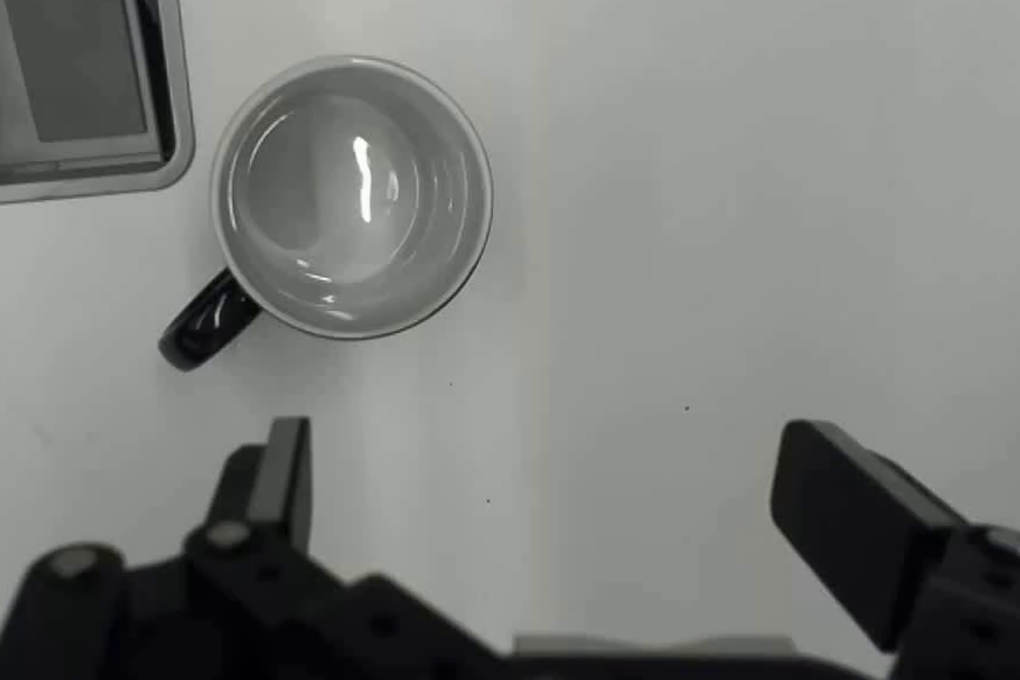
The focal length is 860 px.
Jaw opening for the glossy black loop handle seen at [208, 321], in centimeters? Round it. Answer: 2 cm.
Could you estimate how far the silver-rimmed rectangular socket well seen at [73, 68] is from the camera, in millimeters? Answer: 327 mm.
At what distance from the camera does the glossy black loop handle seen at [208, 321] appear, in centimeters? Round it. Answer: 26 cm.
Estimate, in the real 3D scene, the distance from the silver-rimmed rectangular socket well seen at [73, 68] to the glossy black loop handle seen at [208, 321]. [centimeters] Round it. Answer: 14 cm.
